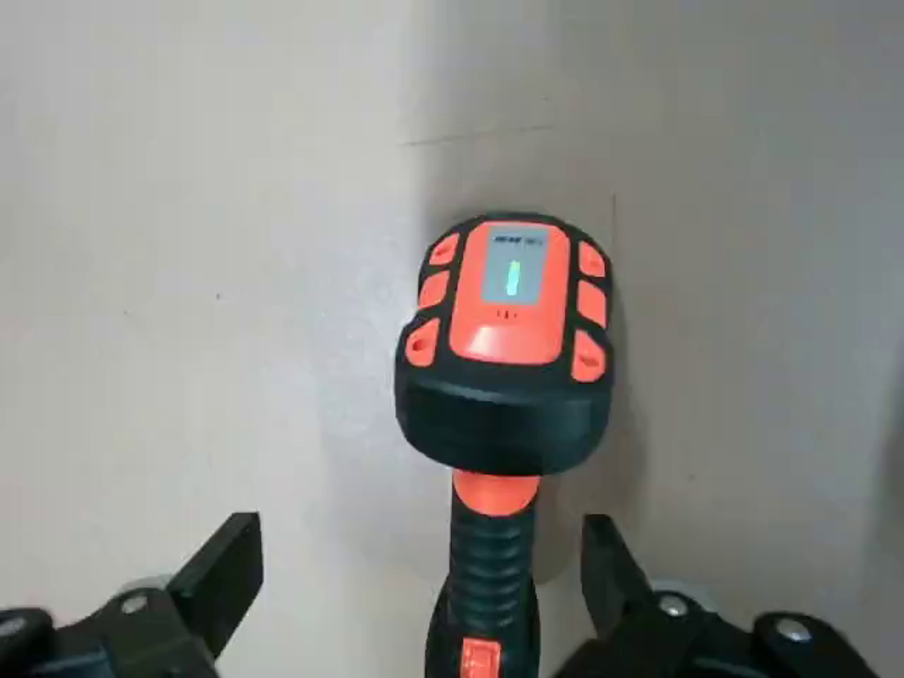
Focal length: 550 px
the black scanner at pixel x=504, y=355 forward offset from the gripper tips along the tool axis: 0.8 cm
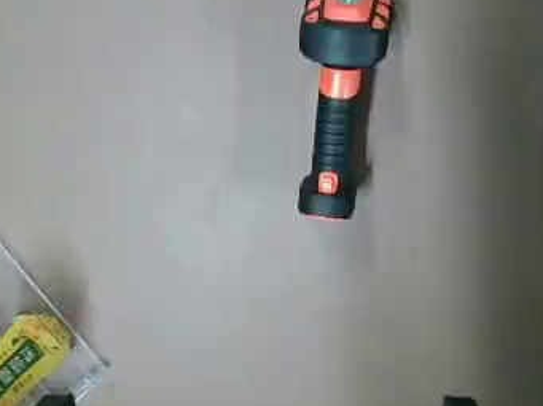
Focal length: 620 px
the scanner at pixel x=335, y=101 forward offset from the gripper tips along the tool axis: 34.5 cm
